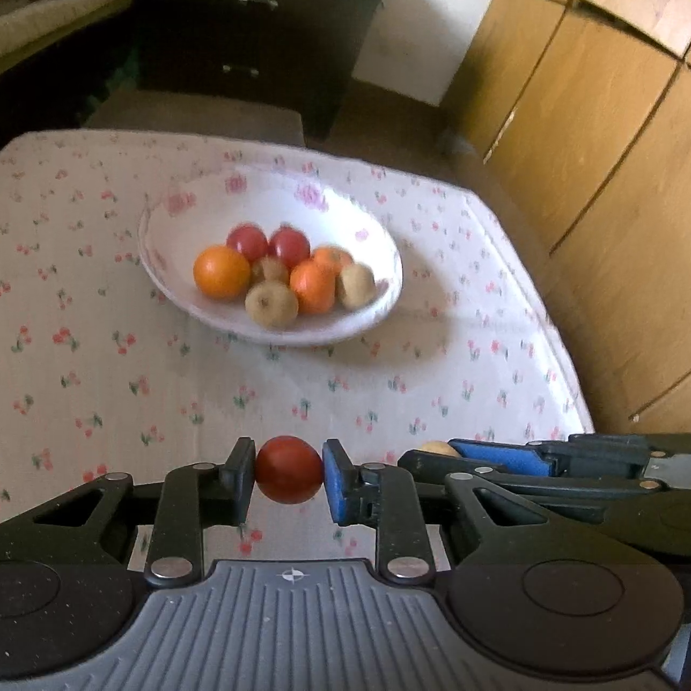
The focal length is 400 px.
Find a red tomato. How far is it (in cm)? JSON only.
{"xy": [288, 469], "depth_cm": 14.2}
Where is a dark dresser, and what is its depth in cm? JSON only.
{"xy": [286, 50], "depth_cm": 79.1}
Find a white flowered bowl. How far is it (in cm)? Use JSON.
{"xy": [199, 210], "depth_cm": 29.3}
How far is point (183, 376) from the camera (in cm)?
22.7
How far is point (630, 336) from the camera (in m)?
0.554
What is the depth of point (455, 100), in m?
1.139
